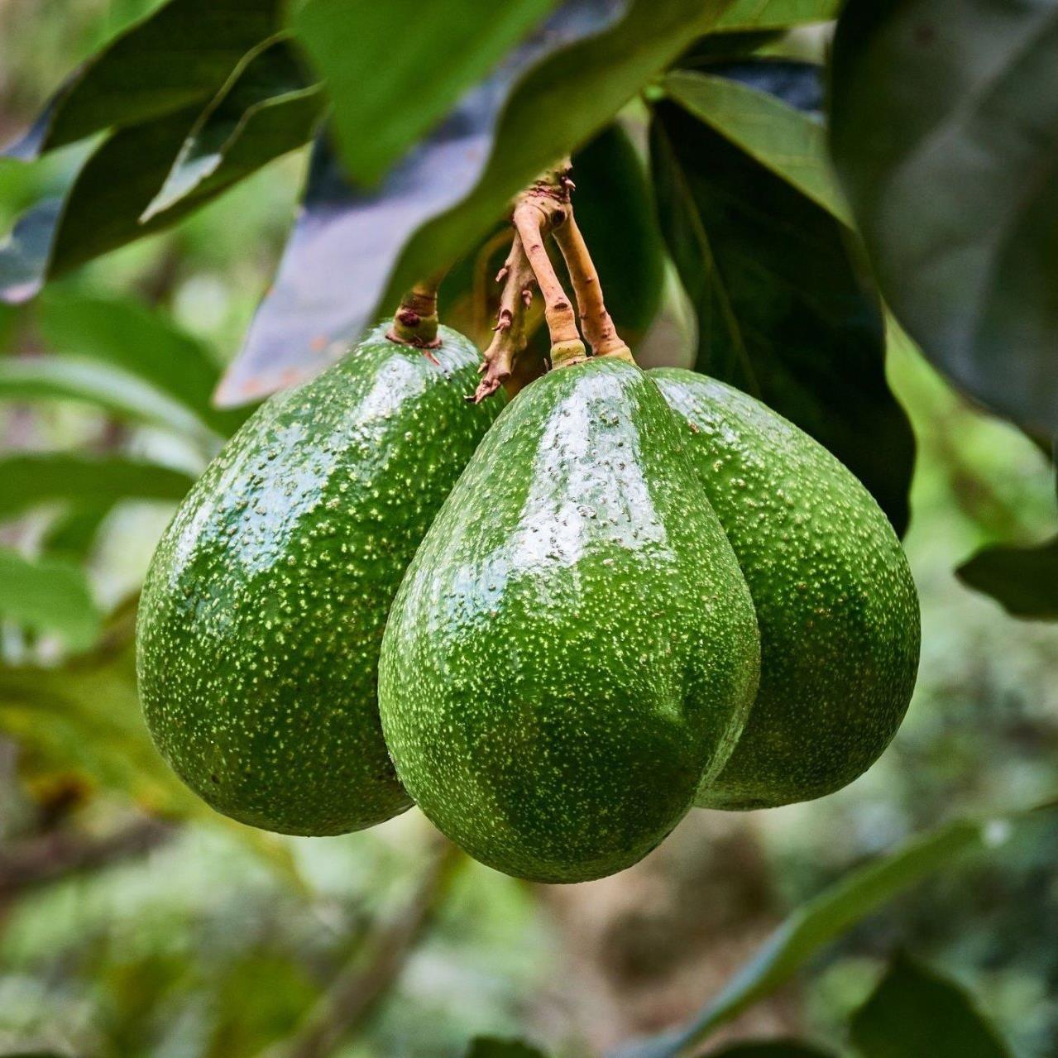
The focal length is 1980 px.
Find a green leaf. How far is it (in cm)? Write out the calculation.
Location: (781, 303)
Edge pixels: (657, 109), (905, 525)
Size in the image = √((905 - 657)² + (525 - 109)²) = 484 px
True size ≈ 13.8 cm
Depth = focal length × true size / size in the image = 1980 × 13.8 / 484 = 56.5 cm
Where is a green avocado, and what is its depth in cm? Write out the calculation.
Location: (569, 637)
Edge pixels: (535, 878), (607, 357)
Size in the image = √((607 - 535)² + (878 - 357)²) = 526 px
True size ≈ 11.4 cm
Depth = focal length × true size / size in the image = 1980 × 11.4 / 526 = 42.9 cm
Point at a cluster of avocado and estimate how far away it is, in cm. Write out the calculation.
Location: (524, 609)
Edge pixels: (143, 609), (915, 609)
Size in the image = 915 - 143 = 772 px
True size ≈ 17.8 cm
Depth = focal length × true size / size in the image = 1980 × 17.8 / 772 = 45.7 cm
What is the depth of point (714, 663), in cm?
42.3
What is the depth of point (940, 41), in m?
0.374
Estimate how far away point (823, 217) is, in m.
0.556
